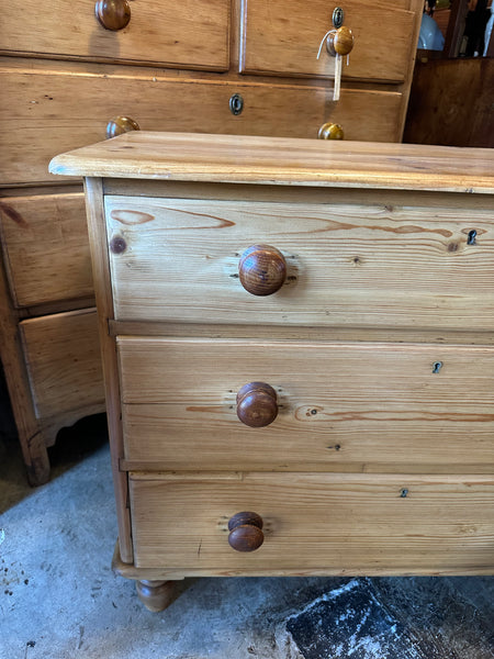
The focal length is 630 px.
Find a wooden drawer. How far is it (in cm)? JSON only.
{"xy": [64, 364], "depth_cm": 119.9}
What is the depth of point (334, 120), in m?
1.20
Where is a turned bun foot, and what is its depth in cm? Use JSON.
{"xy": [157, 593], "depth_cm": 100.8}
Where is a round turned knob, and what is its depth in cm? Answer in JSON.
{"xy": [262, 269], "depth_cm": 74.5}
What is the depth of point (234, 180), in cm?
72.2
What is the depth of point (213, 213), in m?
0.75
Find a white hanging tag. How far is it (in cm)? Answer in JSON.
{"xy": [337, 78], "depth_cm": 113.7}
